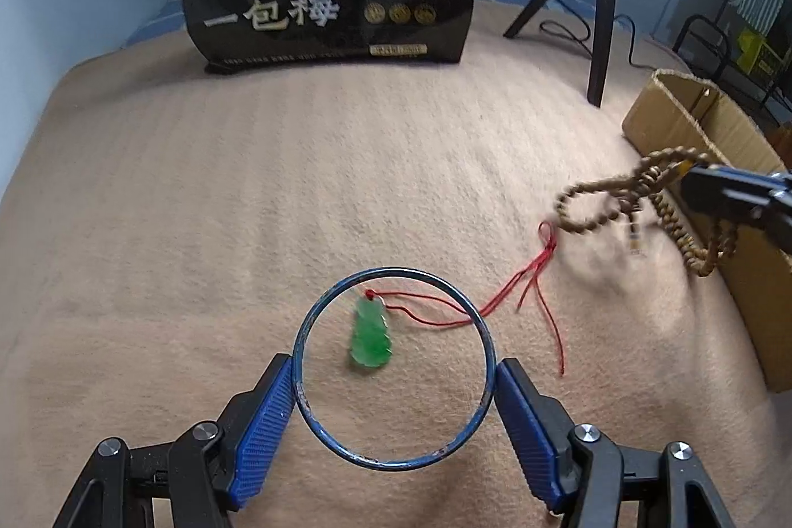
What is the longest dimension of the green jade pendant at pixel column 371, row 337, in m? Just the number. 0.029
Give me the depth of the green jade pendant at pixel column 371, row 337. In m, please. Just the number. 0.145
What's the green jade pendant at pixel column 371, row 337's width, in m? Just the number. 0.015
